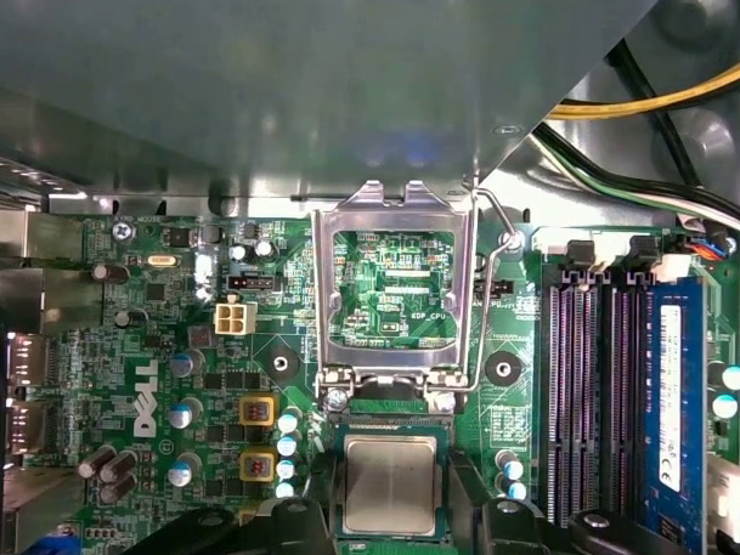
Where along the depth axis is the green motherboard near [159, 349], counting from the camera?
0.164 m
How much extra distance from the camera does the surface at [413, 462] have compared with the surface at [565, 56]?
0.088 m
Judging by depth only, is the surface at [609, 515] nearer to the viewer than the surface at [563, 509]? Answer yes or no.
yes
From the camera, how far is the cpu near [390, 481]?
0.154 m
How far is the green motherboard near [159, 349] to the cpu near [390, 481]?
0.090 m
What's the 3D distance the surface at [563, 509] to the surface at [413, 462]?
0.053 m
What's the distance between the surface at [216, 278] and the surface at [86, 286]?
0.042 m
